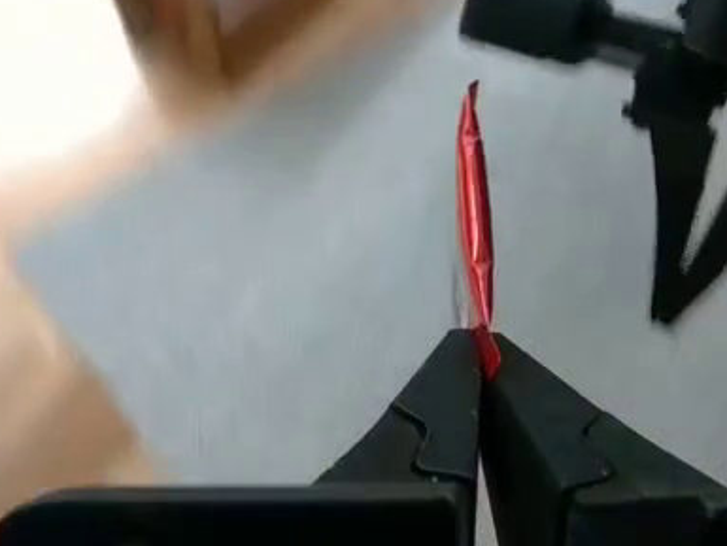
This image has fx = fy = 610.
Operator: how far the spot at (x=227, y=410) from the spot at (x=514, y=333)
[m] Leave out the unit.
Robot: 0.129
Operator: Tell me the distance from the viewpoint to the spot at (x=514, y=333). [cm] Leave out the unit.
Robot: 27.6
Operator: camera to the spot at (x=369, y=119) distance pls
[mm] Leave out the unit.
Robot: 333
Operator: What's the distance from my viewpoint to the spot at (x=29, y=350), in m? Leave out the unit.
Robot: 0.271
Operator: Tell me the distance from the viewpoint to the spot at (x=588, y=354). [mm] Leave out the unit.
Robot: 272
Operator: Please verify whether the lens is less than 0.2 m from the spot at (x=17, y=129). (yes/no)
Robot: no
